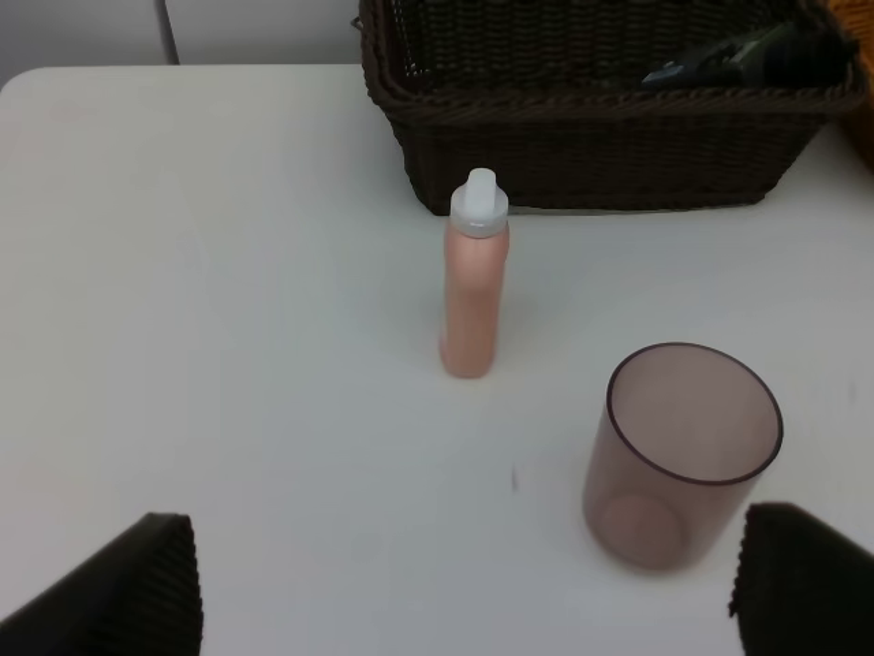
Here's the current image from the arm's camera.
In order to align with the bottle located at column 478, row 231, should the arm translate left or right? right
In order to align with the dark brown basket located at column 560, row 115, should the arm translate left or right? right
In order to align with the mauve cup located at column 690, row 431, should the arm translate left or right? right
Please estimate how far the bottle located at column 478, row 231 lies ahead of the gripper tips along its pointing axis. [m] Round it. 0.28m
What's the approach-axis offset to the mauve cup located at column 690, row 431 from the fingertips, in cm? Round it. 24cm
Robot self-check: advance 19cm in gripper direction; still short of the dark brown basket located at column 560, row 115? yep
